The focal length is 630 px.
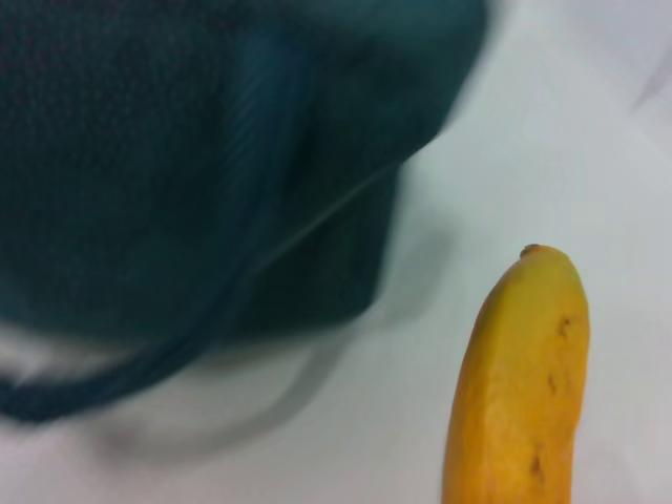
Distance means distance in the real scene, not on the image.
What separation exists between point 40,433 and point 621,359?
0.288m

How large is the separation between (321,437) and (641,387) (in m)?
0.171

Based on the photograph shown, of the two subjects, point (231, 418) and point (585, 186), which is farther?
point (585, 186)

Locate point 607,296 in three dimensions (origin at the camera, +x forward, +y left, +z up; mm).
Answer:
(364, -150, -24)

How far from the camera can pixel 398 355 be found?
12.84 inches

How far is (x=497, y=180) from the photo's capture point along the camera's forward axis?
0.400m

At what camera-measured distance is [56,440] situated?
0.916 ft

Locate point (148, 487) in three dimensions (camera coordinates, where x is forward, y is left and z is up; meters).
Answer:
(0.273, 0.083, -0.100)

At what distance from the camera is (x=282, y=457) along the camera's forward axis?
28.7cm

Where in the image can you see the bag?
(209, 158)

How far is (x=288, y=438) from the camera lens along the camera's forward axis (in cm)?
29.3

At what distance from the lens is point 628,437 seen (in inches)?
12.45

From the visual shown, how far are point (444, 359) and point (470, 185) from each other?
4.80 inches

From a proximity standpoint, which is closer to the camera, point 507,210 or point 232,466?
point 232,466

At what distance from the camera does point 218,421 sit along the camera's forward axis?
0.969 ft

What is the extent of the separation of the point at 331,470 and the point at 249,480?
0.036 metres

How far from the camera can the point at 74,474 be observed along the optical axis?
272 mm
